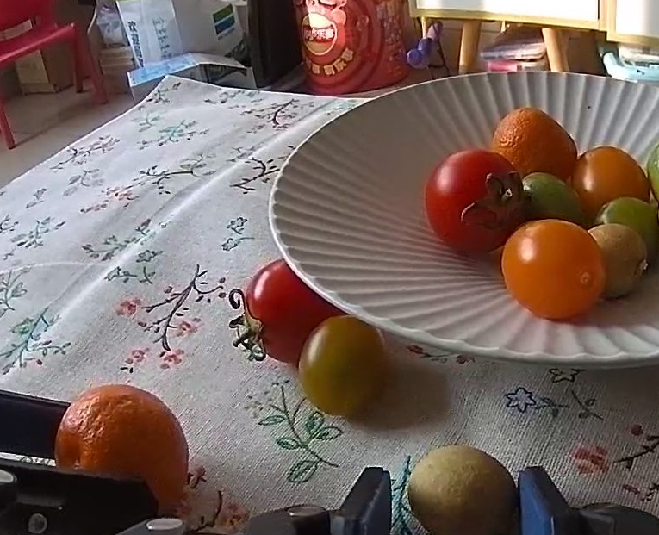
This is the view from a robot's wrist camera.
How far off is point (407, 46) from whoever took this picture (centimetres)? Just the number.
138.4
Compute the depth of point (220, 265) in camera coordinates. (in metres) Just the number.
0.274
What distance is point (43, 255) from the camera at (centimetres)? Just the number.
32.4
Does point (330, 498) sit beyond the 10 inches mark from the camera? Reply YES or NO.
NO.
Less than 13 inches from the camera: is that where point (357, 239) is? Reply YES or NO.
YES.
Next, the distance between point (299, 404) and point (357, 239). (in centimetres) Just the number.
6.0
